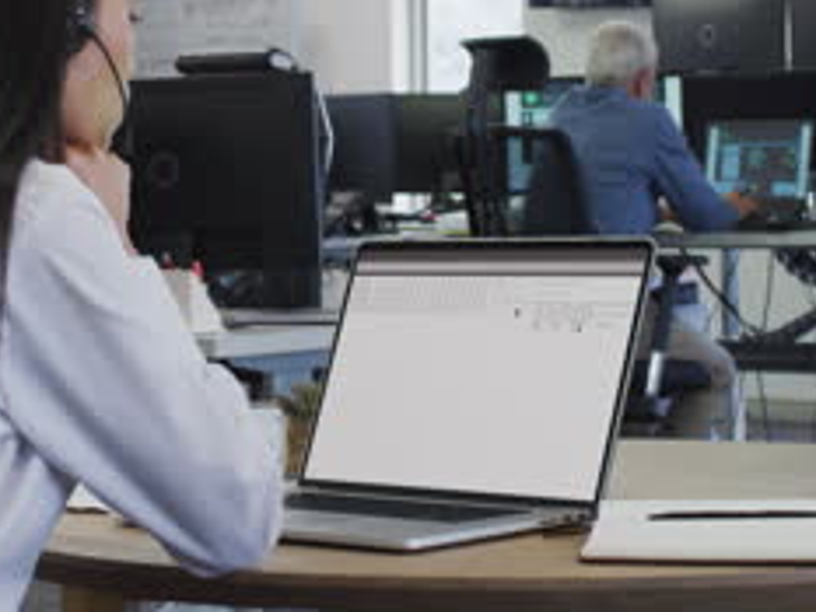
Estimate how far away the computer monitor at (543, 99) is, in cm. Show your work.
Edge pixels: (504, 111), (582, 83)
Real size ≈ 23.5 cm
Apparent size = √((582 − 504)² + (111 − 83)²) = 83 px
Focal length ≈ 2490 px
Depth = focal length × real size ÷ apparent size = 2490 × 23.5 ÷ 83 = 705.0 cm
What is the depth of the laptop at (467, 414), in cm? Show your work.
Edge pixels: (281, 537), (653, 245)
Real size ≈ 38.3 cm
Apparent size = √((653 − 281)² + (537 − 245)²) = 473 px
Depth = focal length × real size ÷ apparent size = 2490 × 38.3 ÷ 473 = 201.6 cm
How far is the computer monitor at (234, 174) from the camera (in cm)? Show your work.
Edge pixels: (223, 73), (223, 306)
Real size ≈ 35.4 cm
Apparent size = 306 − 73 = 233 px
Depth = focal length × real size ÷ apparent size = 2490 × 35.4 ÷ 233 = 378.3 cm
